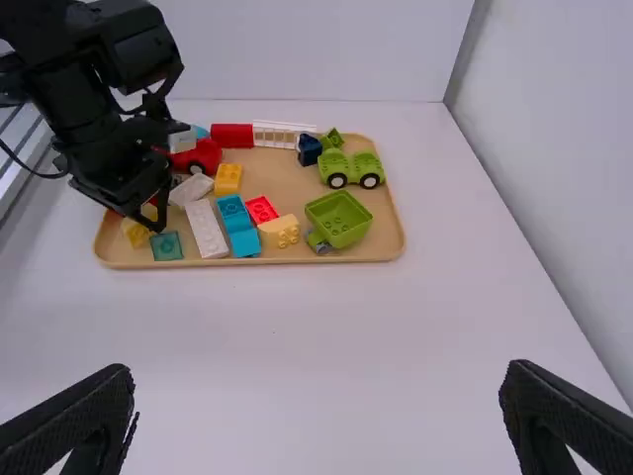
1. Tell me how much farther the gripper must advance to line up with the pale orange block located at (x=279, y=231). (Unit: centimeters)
34.8
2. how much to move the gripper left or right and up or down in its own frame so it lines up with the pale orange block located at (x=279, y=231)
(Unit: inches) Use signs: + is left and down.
(+1.9, +4.5)
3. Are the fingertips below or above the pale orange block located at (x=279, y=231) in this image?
below
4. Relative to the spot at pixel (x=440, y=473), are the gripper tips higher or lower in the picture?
higher
